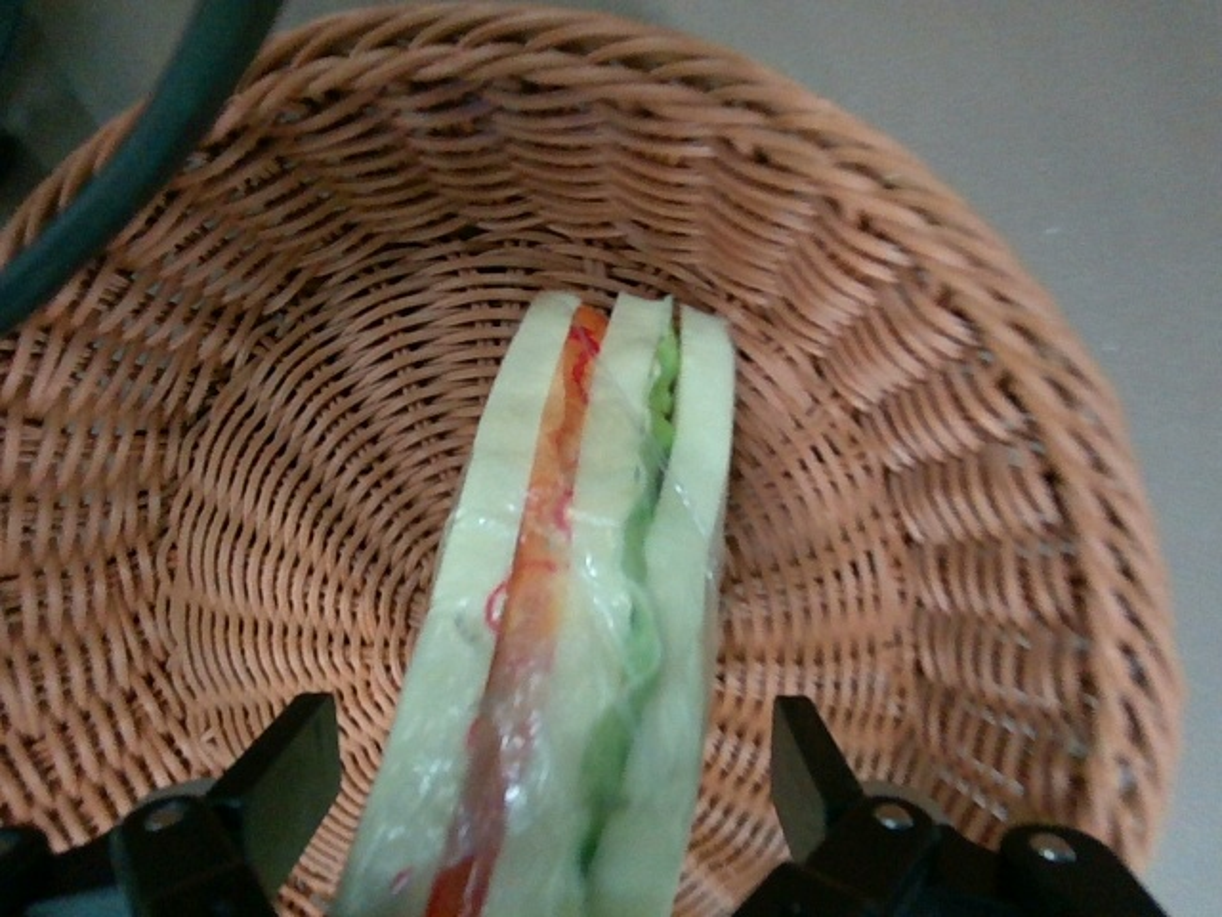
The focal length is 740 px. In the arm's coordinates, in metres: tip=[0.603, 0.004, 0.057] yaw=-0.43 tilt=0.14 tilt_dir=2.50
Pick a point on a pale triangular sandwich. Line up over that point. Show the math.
Pale triangular sandwich: pixel (573, 648)
Spot straight below the gripper: (561, 705)
Offset right in the image ≈ 0.011 m
Offset up in the image ≈ 0.028 m
Image right, in the arm's axes = (cos(yaw), sin(yaw)) = (cos(-0.43), sin(-0.43)) = (0.909, -0.417)
Image up, in the arm's axes = (-sin(yaw), cos(yaw)) = (0.417, 0.909)
Move = offset right × image right + offset up × image up = 0.011 × (0.909, -0.417) + 0.028 × (0.417, 0.909) = (0.022, 0.021) m
Target = tip + move = (0.603, 0.004) + (0.022, 0.021) = (0.625, 0.025) m
Distance to move = √(0.022² + 0.021²) = 0.030 m
Lined up to begin with (within 0.02 m)? 0.030 ≥ 0.02, so no
